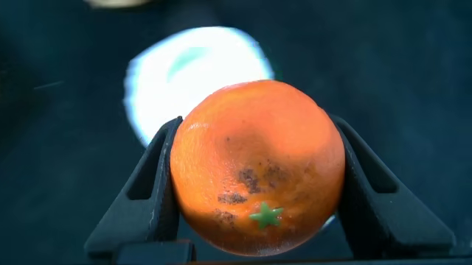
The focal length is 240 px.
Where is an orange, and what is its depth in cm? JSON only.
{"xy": [258, 150], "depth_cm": 7.5}
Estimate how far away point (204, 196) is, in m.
0.077
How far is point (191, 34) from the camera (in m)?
0.186
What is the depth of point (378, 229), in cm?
6.7
